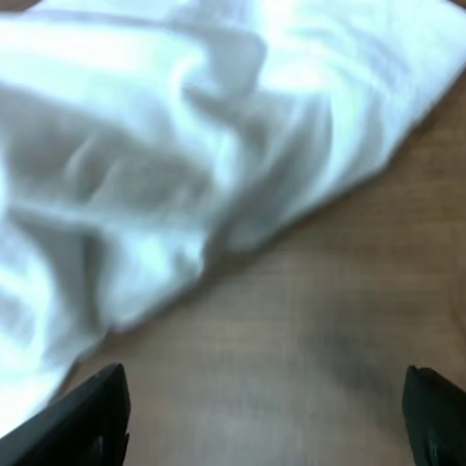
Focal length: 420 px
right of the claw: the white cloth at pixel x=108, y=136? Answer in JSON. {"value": false}
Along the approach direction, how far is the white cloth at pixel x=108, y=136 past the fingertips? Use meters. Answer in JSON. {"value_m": 0.073}
